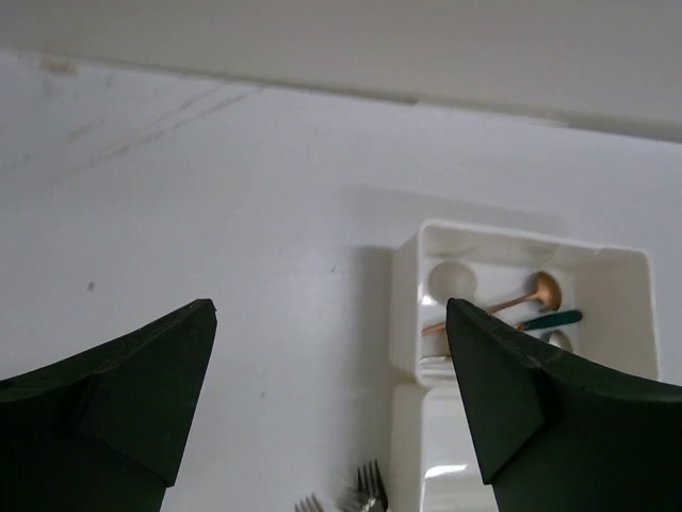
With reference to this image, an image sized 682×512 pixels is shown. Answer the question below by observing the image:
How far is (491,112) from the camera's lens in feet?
1.692

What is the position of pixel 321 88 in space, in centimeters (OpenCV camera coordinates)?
(-2.5, -18.9, 45.1)

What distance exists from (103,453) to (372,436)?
360mm

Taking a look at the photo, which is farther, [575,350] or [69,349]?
[575,350]

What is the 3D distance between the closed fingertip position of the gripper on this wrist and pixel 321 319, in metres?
0.268

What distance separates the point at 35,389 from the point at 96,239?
1.134ft

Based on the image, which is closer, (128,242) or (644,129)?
(128,242)

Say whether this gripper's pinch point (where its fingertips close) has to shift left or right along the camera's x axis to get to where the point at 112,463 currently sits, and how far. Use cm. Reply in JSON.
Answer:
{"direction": "left", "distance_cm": 4.2}

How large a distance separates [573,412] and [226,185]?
1.278 ft

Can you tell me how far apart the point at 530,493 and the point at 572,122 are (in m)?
0.585

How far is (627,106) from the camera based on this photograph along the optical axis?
51.4 centimetres

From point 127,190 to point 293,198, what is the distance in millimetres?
155

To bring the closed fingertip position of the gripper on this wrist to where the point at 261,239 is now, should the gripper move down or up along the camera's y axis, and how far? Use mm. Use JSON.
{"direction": "up", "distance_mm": 38}

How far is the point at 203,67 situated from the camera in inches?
16.05

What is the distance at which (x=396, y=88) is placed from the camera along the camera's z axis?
0.458 metres

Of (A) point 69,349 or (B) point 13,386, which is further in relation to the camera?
(A) point 69,349

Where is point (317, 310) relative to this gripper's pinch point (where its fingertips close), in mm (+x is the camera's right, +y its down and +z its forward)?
(-21, 32, 264)

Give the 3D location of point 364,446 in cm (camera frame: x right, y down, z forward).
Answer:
(2.0, 17.9, 40.4)

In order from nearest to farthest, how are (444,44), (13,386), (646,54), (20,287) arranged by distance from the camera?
1. (13,386)
2. (20,287)
3. (444,44)
4. (646,54)

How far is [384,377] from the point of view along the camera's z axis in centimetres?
42.1

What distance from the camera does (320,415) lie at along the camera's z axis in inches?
15.65

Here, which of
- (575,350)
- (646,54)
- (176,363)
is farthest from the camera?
(575,350)

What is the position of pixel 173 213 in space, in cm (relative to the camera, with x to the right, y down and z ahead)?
(-16.1, -4.5, 39.1)

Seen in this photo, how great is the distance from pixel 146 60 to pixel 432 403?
1.431 feet

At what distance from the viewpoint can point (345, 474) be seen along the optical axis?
395 mm

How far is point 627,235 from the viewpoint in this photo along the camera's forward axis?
0.544 metres

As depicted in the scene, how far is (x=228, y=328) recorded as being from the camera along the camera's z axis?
0.388m
